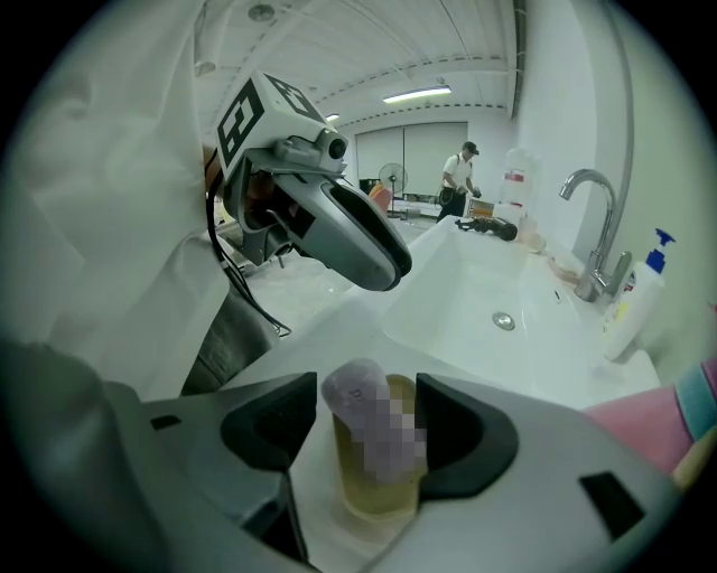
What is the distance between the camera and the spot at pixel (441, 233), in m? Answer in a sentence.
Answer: The camera is separated from the spot at pixel (441, 233) by 0.570 metres.
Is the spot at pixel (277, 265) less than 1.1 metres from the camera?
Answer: No.
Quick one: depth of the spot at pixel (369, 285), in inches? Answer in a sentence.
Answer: Seen from the camera, the spot at pixel (369, 285) lies at a depth of 4.6 inches.
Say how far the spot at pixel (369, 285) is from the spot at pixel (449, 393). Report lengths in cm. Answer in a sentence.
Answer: The segment joining the spot at pixel (369, 285) and the spot at pixel (449, 393) has a length of 7.9 centimetres.
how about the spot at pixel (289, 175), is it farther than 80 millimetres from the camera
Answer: Yes.
